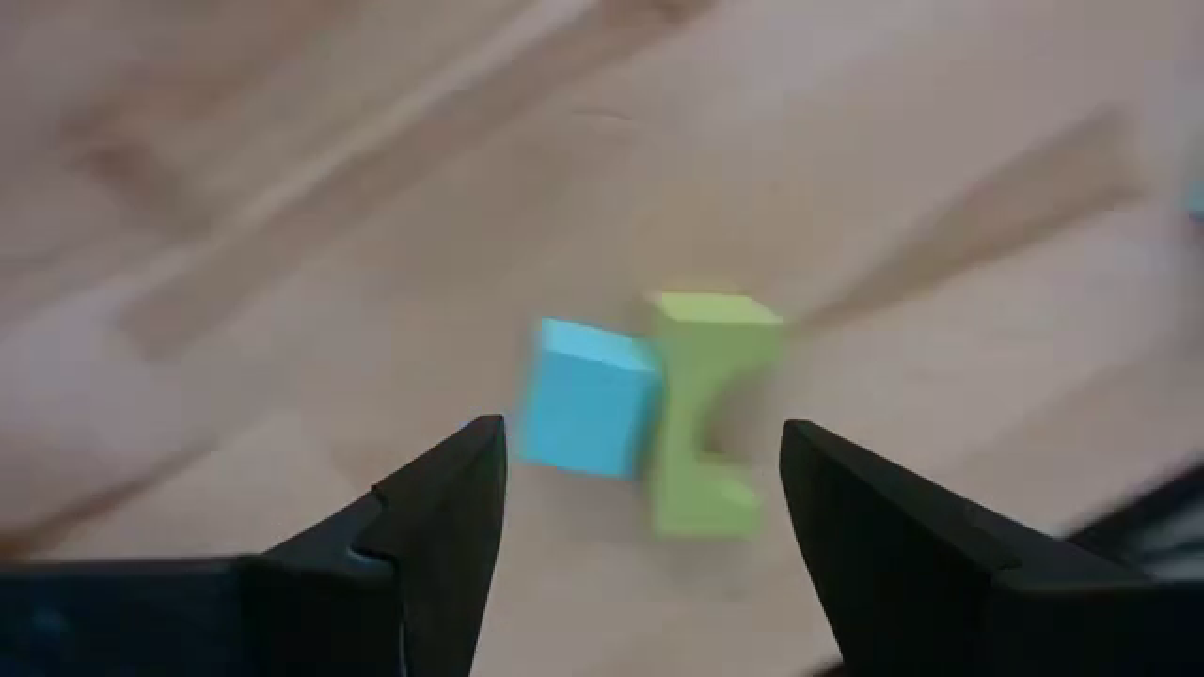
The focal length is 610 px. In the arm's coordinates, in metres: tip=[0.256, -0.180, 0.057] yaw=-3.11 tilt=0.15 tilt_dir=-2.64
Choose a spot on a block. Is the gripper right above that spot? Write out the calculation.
Block: at (595, 373)
Going straight down, the gripper lands at: (623, 371)
Error right in the image ≈ -0.007 m
Error up in the image ≈ 0.000 m
Image right, in the arm's axes = (cos(yaw), sin(yaw)) = (cos(-3.11), sin(-3.11)) = (-1.000, -0.032)
Image up, in the arm's axes = (-sin(yaw), cos(yaw)) = (0.032, -1.000)
Move = error right * image right + error up * image up = -0.007 * (-1.000, -0.032) + 0.000 * (0.032, -1.000) = (0.007, 0.000) m
New position = tip + move = (0.256, -0.180) + (0.007, 0.000) = (0.263, -0.180) m
Length of the move = sqrt(0.007^2 + 0.000^2) = 0.007 m
Lined up (within 0.02 m)? 0.007 < 0.02, so yes
